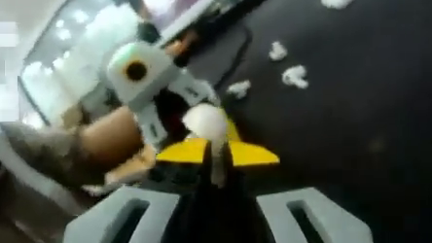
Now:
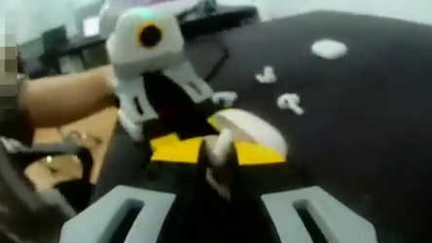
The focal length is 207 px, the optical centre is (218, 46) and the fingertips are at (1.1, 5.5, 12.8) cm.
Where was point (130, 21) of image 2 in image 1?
[115, 68]
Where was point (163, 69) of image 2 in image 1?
[167, 86]
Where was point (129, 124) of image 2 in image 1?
[152, 148]
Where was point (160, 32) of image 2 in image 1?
[142, 64]
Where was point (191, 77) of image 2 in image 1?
[189, 82]
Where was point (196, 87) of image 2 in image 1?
[193, 91]
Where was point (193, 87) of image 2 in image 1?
[190, 92]
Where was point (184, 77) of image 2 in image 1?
[182, 85]
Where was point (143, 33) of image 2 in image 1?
[129, 72]
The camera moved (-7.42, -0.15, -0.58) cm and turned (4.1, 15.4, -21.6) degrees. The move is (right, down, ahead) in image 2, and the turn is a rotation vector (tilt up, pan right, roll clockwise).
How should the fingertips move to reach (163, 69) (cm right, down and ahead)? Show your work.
Same point in image 1: (167, 86)
Lens distortion: small
Corrected for the turn = (167, 86) rotated by (-4.1, -15.4, 21.6) degrees = (86, 71)
Shift in x = 86 - 163 = -77 px
Pixels from centre = 86 - 218 = -132 px
Depth = (focal length * move right - pixels from centre * move ahead) / shift = (207 * (-7.42) - (-132) * (-0.58)) / (-77) = (-1535.94 - 76.56) / (-77) = -1612.5 / (-77) = 20.9 cm
Right of the camera ≈ -5.7 cm
Down from the camera ≈ 2.5 cm
Offset = (right, down, depth) - fingertips = (-5.7, 2.5, 20.9) - (1.1, 5.5, 12.8) = (-6.8, -3.0, 8.1) cm
Between the fingers? no
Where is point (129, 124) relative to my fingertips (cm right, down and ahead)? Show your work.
Same point in image 1: (152, 148)
Lens distortion: too large to triangulate
Depth by eye ≈ 15.6 cm
Right of the camera ≈ -7.6 cm
Down from the camera ≈ 6.7 cm
Offset = (right, down, depth) - fingertips = (-7.6, 6.7, 15.6) - (1.1, 5.5, 12.8) = (-8.7, 1.2, 2.8) cm
Between the fingers? no
